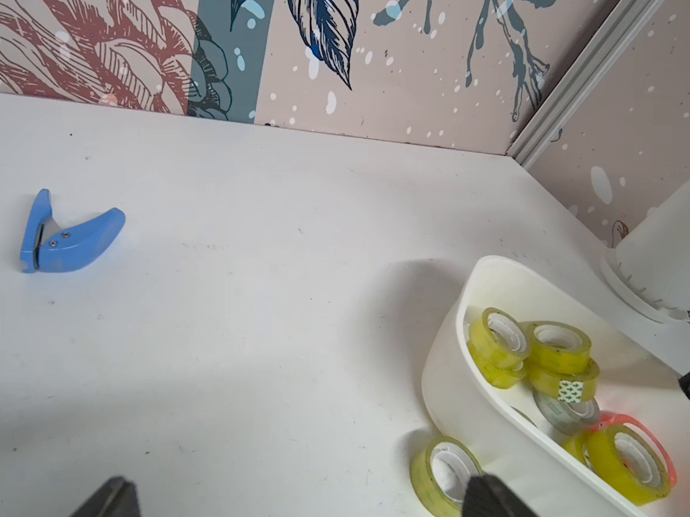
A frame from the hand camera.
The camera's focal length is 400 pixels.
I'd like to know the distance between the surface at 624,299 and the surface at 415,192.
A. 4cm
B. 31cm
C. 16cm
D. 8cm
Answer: B.
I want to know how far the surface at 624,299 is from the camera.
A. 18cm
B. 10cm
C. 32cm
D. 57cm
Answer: D.
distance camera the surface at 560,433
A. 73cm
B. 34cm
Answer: B.
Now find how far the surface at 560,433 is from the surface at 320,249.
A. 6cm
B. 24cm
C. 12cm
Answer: B.
